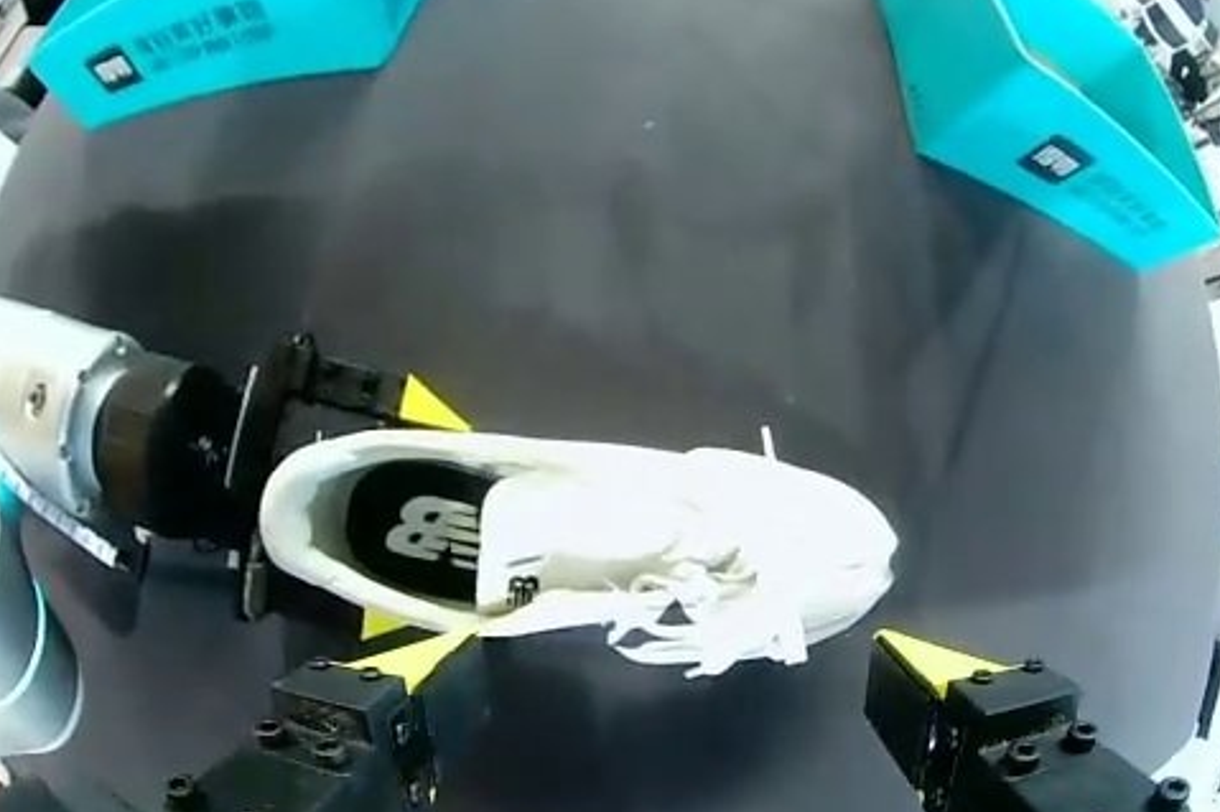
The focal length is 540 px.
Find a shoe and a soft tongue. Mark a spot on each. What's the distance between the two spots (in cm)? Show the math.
Shoe: at (711, 558), depth: about 20.8 cm
Soft tongue: at (559, 530), depth: about 18.0 cm
Gap in the image plane: about 5.6 cm
Depth gap = 20.8 - 18.0 = 2.8 cm
Straight-line distance = sqrt(gap in the image plane^2 + depth gap^2) = sqrt(5.6^2 + 2.8^2) = 6.3 cm
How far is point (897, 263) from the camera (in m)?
0.337
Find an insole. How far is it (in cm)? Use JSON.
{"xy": [413, 507], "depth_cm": 21.6}
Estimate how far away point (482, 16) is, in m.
0.284
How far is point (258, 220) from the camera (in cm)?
24.1
